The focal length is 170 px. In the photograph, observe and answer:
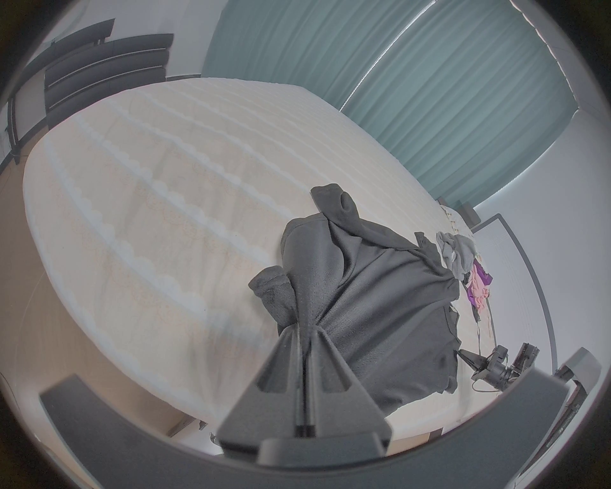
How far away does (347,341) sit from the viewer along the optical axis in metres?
0.152

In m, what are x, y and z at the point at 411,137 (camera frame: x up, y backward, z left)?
(0.954, -1.145, -0.947)

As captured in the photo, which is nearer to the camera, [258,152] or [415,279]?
[258,152]

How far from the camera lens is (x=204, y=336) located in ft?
0.366

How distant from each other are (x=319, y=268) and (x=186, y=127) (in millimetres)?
309

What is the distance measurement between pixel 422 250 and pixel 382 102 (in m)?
1.418

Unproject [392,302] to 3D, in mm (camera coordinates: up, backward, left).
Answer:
(-88, -224, -132)

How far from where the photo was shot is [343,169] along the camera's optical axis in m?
0.389

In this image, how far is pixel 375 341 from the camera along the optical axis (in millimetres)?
170

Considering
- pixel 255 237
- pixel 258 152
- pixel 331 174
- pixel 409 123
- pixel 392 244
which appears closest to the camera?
pixel 255 237

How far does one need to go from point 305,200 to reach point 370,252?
0.133m

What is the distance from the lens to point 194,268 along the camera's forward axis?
13.3 cm

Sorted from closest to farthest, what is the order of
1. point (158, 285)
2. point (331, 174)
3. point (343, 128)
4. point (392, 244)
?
point (158, 285) → point (392, 244) → point (331, 174) → point (343, 128)

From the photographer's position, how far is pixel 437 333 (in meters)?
0.258

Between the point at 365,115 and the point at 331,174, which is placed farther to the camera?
the point at 365,115

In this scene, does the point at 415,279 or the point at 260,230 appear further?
the point at 415,279

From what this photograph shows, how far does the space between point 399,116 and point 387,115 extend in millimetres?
105

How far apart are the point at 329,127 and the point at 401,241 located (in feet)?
1.676

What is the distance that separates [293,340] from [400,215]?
0.491 meters

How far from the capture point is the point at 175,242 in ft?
0.436

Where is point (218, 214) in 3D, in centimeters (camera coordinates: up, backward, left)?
(3.3, -17.1, 9.7)

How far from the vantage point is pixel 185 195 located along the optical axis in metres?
0.159

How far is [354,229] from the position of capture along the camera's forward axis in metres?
0.238
